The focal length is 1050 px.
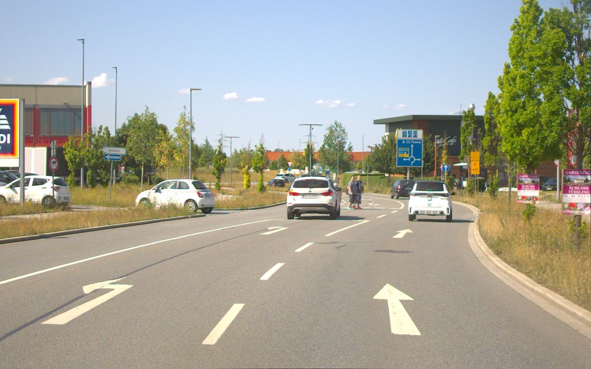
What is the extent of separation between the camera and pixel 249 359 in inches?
342

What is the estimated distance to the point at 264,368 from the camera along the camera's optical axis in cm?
826

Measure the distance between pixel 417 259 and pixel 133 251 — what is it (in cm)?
585

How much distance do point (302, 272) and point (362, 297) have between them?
3.32 m

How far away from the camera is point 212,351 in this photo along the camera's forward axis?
890cm

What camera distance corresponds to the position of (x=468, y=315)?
11.7 m

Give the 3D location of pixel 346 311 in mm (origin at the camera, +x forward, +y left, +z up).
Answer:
(11884, -596, -1463)

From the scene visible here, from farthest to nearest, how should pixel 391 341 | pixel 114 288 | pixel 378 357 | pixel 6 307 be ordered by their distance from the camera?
pixel 114 288 → pixel 6 307 → pixel 391 341 → pixel 378 357

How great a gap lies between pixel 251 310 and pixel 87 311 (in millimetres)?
1795

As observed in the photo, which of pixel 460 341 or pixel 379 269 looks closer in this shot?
pixel 460 341

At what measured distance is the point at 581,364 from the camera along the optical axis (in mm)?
8777

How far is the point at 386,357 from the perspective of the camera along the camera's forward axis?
29.4 ft

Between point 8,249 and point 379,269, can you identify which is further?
point 8,249

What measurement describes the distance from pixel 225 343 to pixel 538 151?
22250mm

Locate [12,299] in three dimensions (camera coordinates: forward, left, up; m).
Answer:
(12.65, 3.38, -1.41)

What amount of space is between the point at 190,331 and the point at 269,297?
3080 millimetres

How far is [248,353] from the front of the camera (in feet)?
29.2

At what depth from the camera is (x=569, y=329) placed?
10819 mm

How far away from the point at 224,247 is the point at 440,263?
5.16 metres

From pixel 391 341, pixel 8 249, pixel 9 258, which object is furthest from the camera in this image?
pixel 8 249

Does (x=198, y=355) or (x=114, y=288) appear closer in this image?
(x=198, y=355)

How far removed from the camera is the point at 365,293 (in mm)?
13707

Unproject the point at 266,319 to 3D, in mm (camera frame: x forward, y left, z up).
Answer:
(11059, 288, -1443)
